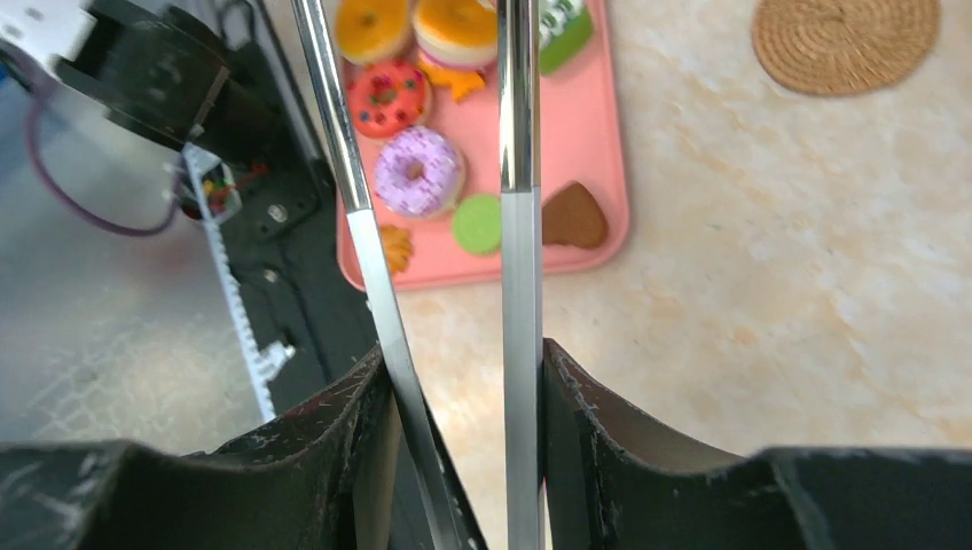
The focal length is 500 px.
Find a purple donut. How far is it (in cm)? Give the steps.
Location: (420, 169)
Edges: (387, 143), (449, 205)
Size in pixels = √((449 − 387)² + (205 − 143)²) = 88 px
Actual size ≈ 6.7 cm
Depth = focal length × actual size ÷ size in pixels = 500 × 6.7 ÷ 88 = 38.1 cm
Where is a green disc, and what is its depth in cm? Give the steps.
Location: (477, 218)
Edges: (476, 195), (476, 254)
Size in pixels = 254 − 195 = 59 px
Actual size ≈ 4.4 cm
Depth = focal length × actual size ÷ size in pixels = 500 × 4.4 ÷ 59 = 37.3 cm
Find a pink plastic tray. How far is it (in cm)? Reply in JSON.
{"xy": [578, 105], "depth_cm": 35.6}
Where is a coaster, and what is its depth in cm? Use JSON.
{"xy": [838, 46], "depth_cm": 30.6}
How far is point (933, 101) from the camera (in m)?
0.289
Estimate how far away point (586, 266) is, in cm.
33.0
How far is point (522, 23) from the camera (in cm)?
10.7
